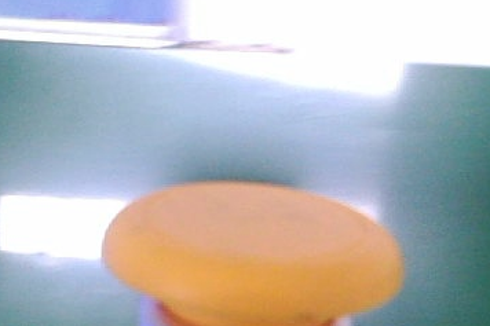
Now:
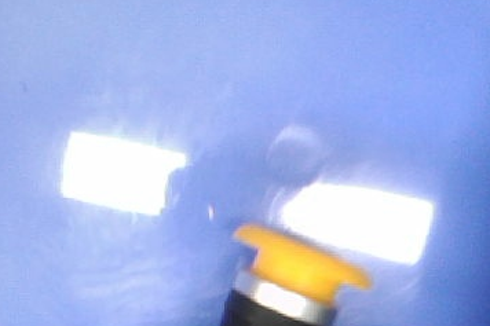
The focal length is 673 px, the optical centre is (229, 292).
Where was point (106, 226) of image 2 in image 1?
out of view
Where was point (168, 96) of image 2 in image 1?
out of view
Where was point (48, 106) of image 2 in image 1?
out of view
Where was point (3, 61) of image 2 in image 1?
out of view
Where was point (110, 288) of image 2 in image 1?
out of view
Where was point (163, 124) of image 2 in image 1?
out of view
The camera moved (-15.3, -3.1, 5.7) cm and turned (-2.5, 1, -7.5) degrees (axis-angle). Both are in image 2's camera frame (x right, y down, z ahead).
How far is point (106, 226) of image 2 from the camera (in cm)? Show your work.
Same point in image 1: out of view, so can't triangulate
Depth ≈ 20.4 cm
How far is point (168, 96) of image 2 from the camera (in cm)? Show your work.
Same point in image 1: out of view, so can't triangulate
Depth ≈ 19.8 cm
